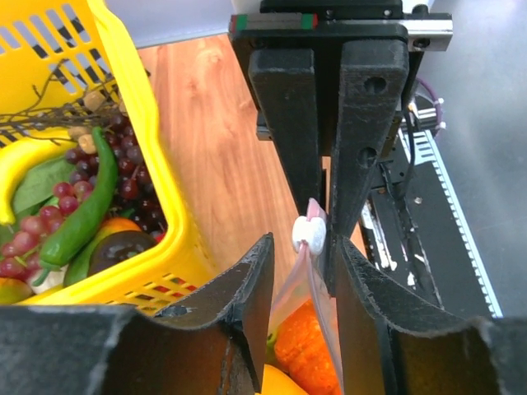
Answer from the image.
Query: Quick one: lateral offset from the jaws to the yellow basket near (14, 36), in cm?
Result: 28.8 centimetres to the left
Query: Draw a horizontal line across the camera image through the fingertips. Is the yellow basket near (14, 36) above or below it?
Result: above
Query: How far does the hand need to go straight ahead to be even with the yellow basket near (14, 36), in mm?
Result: approximately 261 millimetres
